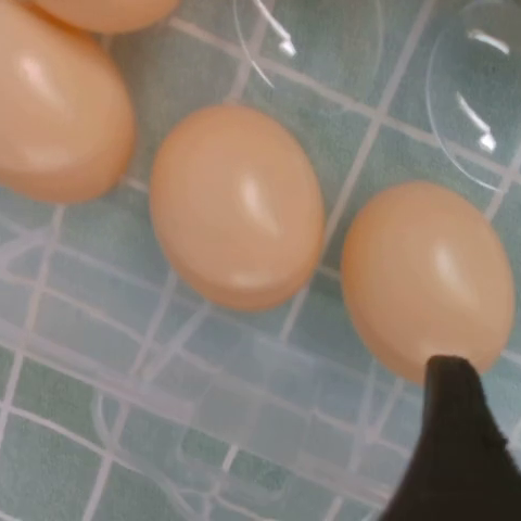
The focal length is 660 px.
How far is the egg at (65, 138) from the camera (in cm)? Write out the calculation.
True span: about 4.4 cm
Endpoints: (65, 27), (65, 202)
Span in pixels = 202 - 27 = 175 px
Distance from the camera = focal length * true span / span in pixels = 660 * 4.4 / 175 = 16.6 cm
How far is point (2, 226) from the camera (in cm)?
21.7
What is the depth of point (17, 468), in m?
0.248
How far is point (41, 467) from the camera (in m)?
0.246
